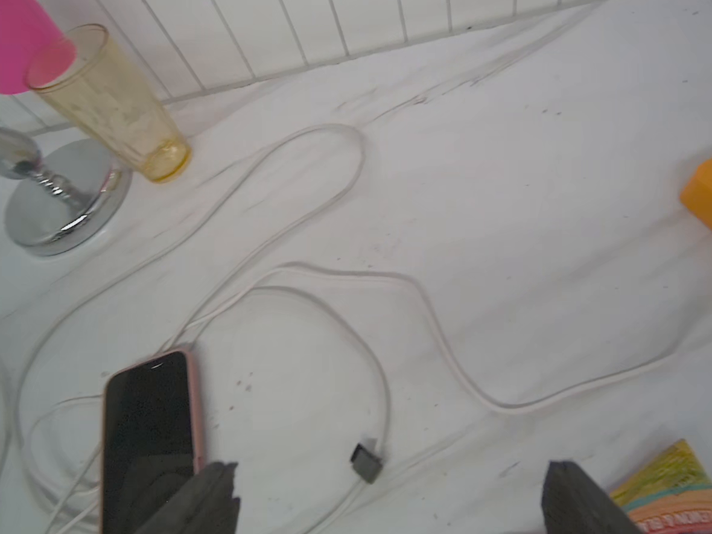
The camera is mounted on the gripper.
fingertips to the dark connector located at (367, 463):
19.6 cm.
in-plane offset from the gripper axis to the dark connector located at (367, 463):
Left 2.0 cm, down 15.2 cm.
